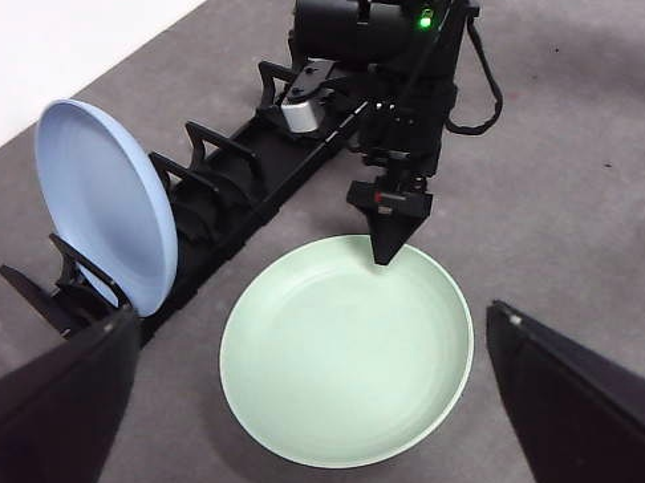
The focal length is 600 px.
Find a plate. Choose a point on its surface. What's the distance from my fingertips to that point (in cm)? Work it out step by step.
Where the fingertips would meet: at (313, 324), depth ≈ 13.3 cm
Plate: at (347, 353), depth ≈ 49.1 cm
Ahead = object depth - fingertip depth = 49.1 - 13.3 = 35.8 cm
Right of the fingertips ≈ 2.7 cm
Down from the fingertips ≈ 9.6 cm
Straight-line distance = √(ahead² + right² + down²) = √(35.8² + 2.7² + 9.6²) = 37.2 cm
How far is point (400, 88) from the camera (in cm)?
43.0
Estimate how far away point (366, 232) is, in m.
0.57
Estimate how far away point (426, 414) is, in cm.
43.6
